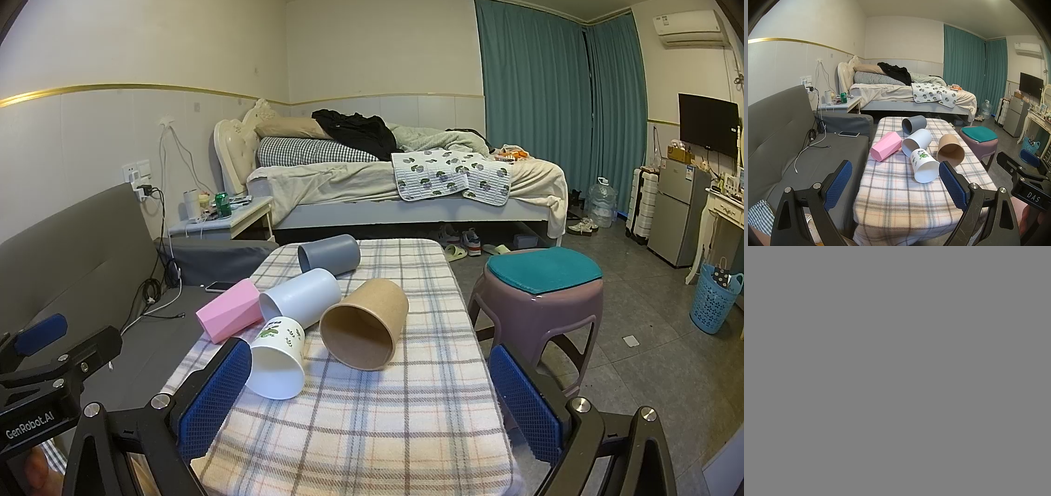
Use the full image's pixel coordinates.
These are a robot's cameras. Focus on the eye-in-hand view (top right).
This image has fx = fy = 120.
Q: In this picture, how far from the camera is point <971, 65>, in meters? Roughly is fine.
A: 2.55 m
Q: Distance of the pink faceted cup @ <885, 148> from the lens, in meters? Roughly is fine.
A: 0.34 m
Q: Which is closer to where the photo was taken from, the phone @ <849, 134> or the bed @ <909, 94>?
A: the phone
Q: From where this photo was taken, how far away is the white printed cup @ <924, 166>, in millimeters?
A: 257 mm
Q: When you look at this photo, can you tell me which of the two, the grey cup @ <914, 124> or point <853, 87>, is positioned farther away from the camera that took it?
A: point <853, 87>
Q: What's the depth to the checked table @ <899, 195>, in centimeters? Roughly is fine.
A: 24 cm
